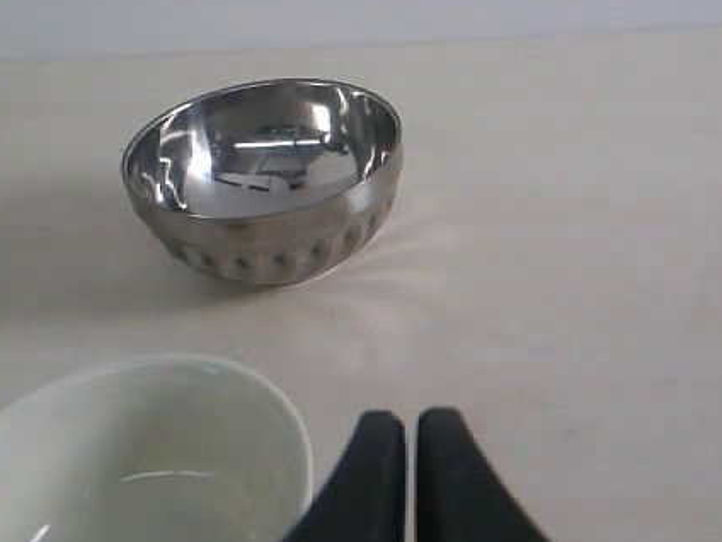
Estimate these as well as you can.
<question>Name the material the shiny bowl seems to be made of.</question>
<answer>Metal, likely stainless steel</answer>
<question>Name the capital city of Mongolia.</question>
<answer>Ulaanbaatar</answer>
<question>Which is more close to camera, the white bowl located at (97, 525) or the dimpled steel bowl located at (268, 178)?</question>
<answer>the white bowl</answer>
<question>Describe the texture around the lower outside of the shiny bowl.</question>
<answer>A row of dimples</answer>
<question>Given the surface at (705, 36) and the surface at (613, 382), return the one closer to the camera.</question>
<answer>the surface at (613, 382)</answer>
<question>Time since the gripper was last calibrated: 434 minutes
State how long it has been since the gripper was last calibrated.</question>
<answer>434 minutes</answer>
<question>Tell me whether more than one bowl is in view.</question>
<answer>Yes, two bowls</answer>
